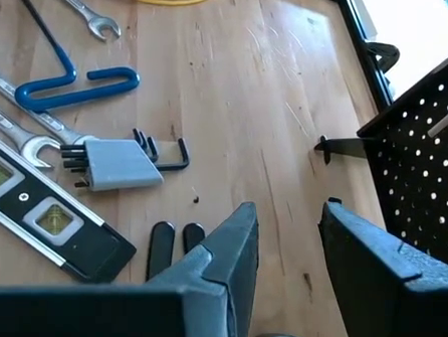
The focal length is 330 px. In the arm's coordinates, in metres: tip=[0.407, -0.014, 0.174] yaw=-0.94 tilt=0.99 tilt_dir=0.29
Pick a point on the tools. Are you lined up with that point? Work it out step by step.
Tools: pixel (30, 169)
Where the gripper would land, going straight down: (167, 296)
Error right in the image ≈ -0.113 m
Error up in the image ≈ 0.074 m
Image right, in the arm's axes = (cos(yaw), sin(yaw)) = (cos(-0.94), sin(-0.94)) = (0.590, -0.808)
Image up, in the arm's axes = (-sin(yaw), cos(yaw)) = (0.808, 0.590)
Move = error right × image right + error up × image up = -0.113 × (0.590, -0.808) + 0.074 × (0.808, 0.590) = (-0.007, 0.135) m
New position = tip + move = (0.407, -0.014) + (-0.007, 0.135) = (0.400, 0.121) m
Length of the move = √((-0.007)² + 0.135²) = 0.135 m
Lined up (within 0.02 m)? 0.135 ≥ 0.02, so no
